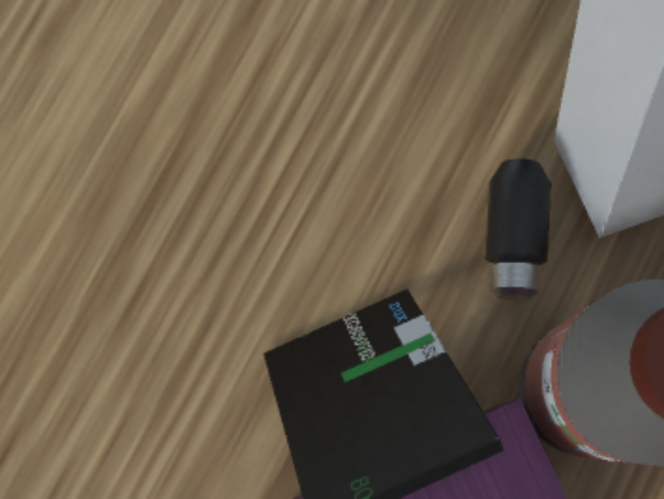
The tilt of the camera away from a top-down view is 12 deg.
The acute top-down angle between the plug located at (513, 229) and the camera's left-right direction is 86 deg.
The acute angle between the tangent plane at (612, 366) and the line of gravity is 25 deg.
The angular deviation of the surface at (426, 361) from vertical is 39 deg.
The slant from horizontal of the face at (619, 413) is 65 deg.
